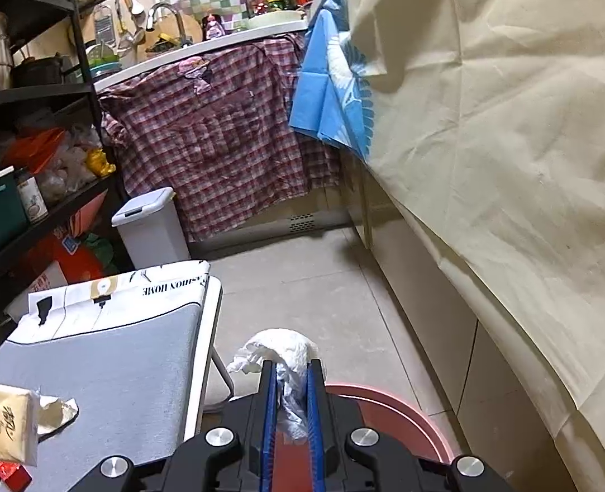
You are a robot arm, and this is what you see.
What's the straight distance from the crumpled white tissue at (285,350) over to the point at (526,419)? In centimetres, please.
About 28.6 cm.
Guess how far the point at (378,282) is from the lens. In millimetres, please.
About 1008 mm.
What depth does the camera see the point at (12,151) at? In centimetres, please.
About 66.4 cm.
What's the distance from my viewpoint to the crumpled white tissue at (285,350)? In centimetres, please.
About 11.4 cm.
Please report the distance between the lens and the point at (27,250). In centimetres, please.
About 61.2 cm.
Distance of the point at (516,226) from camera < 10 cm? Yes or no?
No.
